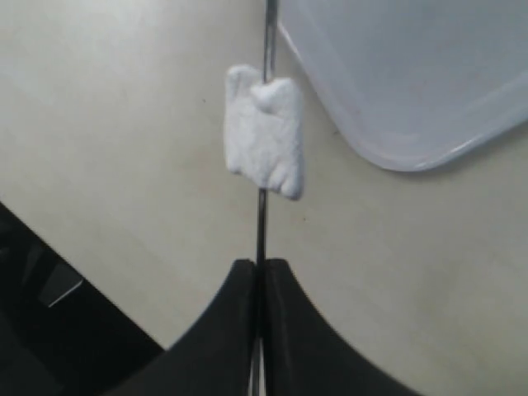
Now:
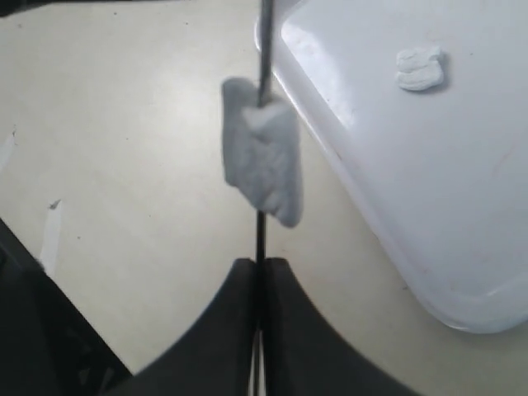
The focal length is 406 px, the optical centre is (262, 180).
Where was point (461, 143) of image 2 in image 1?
out of view
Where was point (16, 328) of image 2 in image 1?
out of view
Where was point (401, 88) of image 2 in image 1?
out of view
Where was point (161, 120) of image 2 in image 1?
out of view
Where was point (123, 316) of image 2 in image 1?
[29, 199]
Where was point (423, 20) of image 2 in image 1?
out of view
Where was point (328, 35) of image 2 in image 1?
out of view
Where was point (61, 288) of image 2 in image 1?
out of view
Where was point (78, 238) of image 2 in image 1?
out of view
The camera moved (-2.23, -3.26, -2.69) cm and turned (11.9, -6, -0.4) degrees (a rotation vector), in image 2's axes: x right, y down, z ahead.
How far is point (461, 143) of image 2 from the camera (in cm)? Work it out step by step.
Same point in image 1: out of view, so can't triangulate
Depth by eye ≈ 22.9 cm
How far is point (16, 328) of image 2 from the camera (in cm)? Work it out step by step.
Same point in image 1: out of view, so can't triangulate
Depth by eye ≈ 35.1 cm
